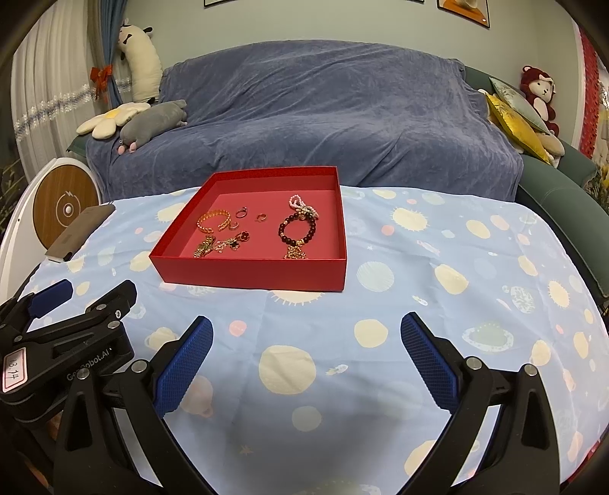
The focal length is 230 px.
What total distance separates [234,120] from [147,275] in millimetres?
1027

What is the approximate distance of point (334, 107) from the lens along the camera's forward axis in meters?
1.003

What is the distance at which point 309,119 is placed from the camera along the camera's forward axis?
0.902 m

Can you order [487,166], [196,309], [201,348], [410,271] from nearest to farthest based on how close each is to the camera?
1. [201,348]
2. [196,309]
3. [410,271]
4. [487,166]

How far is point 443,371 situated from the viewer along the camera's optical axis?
6.0cm

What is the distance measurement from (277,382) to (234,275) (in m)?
0.124

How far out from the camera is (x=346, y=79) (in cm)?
98.7

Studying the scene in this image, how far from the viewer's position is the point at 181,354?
6.7cm

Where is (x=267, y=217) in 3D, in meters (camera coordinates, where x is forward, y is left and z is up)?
(0.378, 0.061, 0.049)

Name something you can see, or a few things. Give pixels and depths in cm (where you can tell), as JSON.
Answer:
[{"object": "shallow red box", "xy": [252, 272], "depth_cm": 24.7}, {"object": "gold chain bracelet", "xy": [213, 221]}, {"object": "tablecloth", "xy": [457, 266], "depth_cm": 27.3}, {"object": "dark bead bracelet", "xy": [298, 229]}]

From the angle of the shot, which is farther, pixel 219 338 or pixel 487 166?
pixel 487 166

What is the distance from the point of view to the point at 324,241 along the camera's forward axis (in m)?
0.323

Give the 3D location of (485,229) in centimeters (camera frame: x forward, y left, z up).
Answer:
(33.5, -33.2, 3.3)

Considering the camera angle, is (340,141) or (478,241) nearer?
(478,241)

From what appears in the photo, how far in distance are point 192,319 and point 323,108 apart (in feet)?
3.634

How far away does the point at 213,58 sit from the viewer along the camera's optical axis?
1.065 meters

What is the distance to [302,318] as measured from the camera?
0.775 feet

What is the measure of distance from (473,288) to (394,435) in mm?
201
